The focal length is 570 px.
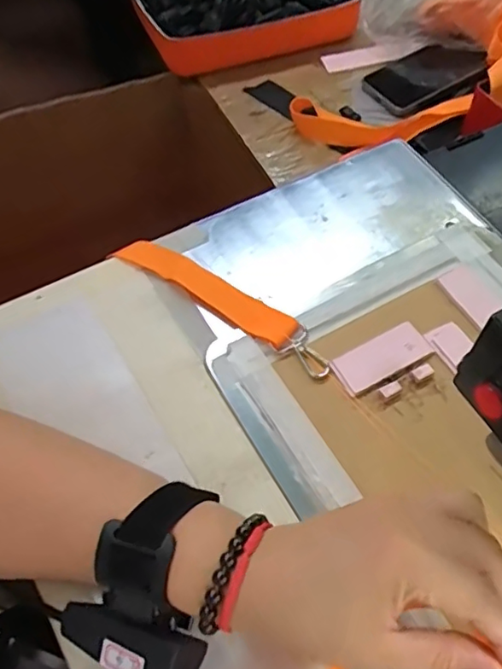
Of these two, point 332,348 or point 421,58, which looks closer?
point 332,348

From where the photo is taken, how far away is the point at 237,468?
358 millimetres

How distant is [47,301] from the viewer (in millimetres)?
436

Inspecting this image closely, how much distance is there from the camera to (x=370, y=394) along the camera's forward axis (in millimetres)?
378

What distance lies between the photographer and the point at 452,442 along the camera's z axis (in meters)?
0.36

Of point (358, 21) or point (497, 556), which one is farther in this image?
point (358, 21)

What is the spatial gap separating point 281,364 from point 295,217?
5.55 inches

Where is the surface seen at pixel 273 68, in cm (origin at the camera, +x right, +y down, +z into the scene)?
(3.3, -32.9, 74.5)

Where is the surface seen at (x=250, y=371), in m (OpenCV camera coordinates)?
(0.001, 0.028, 0.393)

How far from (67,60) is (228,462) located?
3.275ft

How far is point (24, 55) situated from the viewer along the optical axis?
1.04 metres

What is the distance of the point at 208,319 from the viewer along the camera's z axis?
1.372 feet

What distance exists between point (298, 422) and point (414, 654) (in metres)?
0.16

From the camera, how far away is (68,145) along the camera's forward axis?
2.414 feet

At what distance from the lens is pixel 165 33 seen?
715 millimetres

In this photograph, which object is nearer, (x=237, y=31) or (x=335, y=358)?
(x=335, y=358)

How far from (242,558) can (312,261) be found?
0.853 ft

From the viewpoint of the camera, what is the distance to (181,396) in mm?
388

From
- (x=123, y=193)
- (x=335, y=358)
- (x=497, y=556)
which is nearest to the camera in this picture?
(x=497, y=556)

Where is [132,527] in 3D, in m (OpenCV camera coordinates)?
(-0.054, 0.091, 0.262)

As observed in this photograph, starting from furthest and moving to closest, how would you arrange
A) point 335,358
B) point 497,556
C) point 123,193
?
point 123,193, point 335,358, point 497,556

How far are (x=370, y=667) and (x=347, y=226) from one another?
0.33 m

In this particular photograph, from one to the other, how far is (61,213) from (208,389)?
1.533ft
